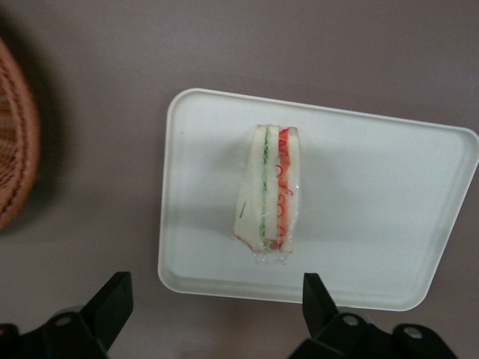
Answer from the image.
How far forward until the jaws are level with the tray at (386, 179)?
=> I'd say 20.8 cm.
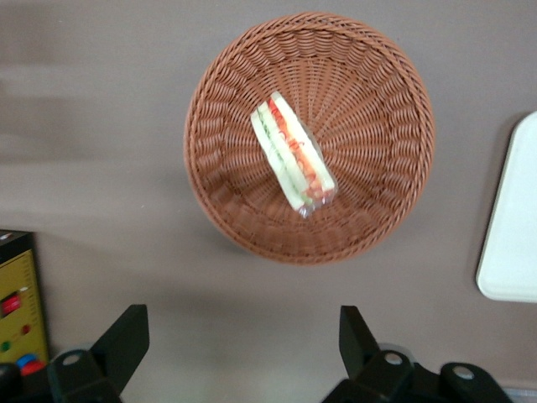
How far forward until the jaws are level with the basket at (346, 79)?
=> I'd say 26.7 cm.
